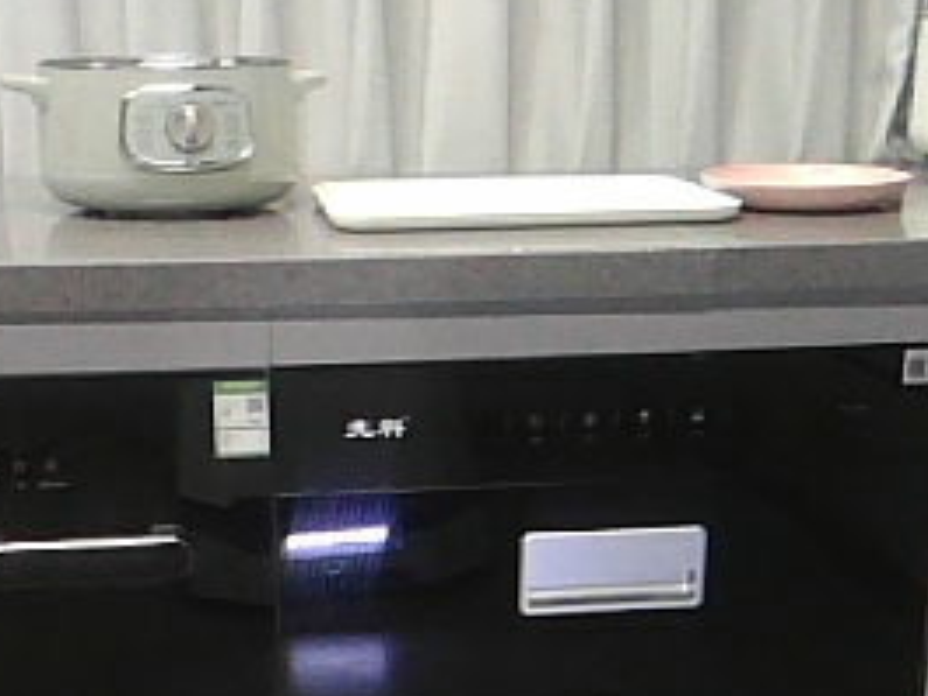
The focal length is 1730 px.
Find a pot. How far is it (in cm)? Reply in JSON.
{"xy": [145, 134], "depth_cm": 153.7}
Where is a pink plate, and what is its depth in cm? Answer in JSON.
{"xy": [789, 187], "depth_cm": 161.8}
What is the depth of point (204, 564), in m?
1.459
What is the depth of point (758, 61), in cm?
203.8
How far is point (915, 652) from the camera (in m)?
1.583
